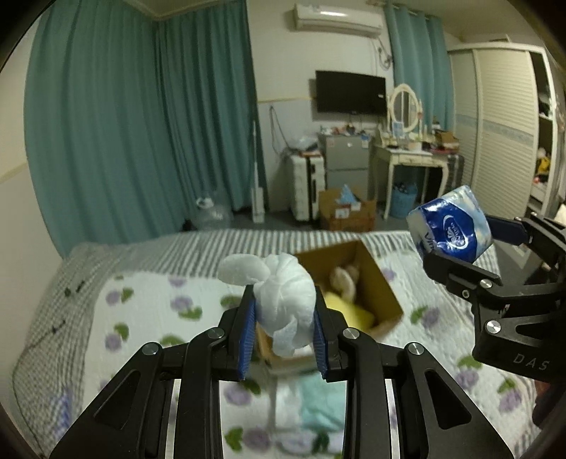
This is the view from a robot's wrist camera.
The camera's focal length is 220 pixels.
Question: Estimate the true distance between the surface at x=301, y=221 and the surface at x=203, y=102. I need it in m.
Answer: 1.53 m

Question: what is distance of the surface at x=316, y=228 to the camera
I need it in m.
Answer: 1.92 m

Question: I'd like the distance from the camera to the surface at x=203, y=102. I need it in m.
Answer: 1.73 m

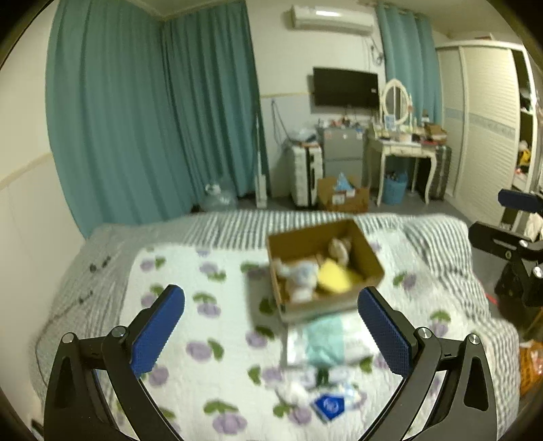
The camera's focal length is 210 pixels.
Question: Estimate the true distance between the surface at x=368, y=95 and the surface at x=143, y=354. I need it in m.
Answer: 2.45 m

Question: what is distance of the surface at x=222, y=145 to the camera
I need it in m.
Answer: 2.13 m

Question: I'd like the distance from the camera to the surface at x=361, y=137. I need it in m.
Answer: 1.70 m

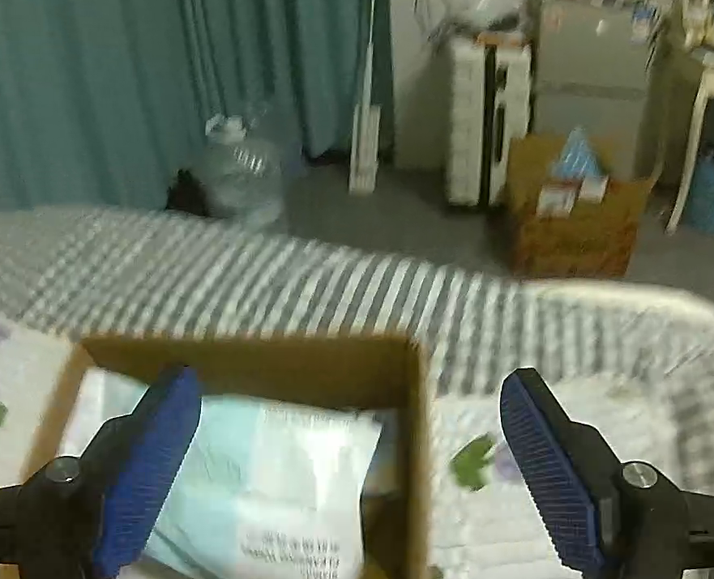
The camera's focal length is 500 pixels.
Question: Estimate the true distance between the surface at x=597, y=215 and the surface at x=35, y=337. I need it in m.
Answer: 1.40 m

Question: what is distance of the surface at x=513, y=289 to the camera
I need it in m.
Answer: 0.45 m

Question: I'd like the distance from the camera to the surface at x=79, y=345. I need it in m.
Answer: 0.29 m

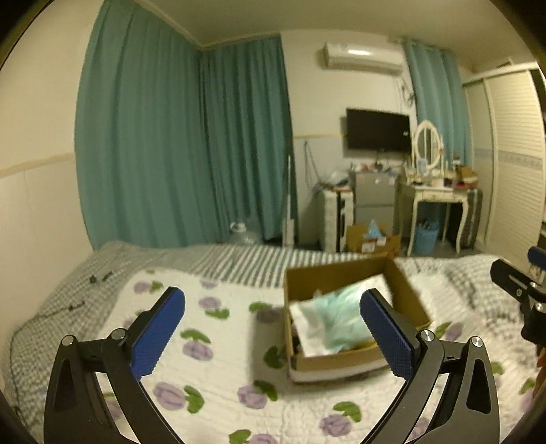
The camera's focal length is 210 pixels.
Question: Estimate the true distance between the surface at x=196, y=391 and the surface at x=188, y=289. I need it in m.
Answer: 0.24 m

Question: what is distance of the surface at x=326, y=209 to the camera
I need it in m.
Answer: 1.74 m

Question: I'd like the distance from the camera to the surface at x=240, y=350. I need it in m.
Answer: 0.32 m

